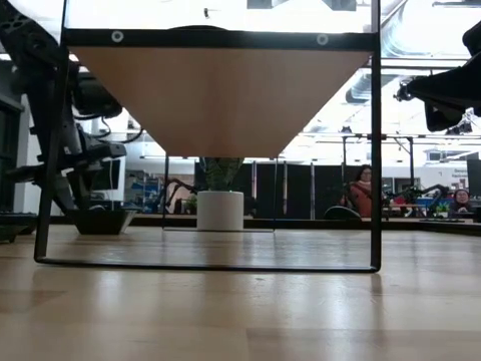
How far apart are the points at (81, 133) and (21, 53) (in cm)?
13.3
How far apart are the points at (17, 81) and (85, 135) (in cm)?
11.5
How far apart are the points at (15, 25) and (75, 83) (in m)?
0.104
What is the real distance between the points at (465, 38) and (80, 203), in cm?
56.1
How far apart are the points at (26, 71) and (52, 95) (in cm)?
7.0
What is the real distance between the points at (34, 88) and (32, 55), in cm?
4.6
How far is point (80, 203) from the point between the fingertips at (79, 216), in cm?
2.8
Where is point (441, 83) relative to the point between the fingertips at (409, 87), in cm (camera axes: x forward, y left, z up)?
-1.4, -2.8, 0.1
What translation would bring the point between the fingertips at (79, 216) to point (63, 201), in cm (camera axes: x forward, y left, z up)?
-0.9, 2.0, 2.4
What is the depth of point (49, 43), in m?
0.469
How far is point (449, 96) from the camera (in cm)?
36.3
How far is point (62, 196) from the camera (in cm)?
49.6
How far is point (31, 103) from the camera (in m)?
0.474
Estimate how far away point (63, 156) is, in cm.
49.4
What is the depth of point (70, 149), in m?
0.480
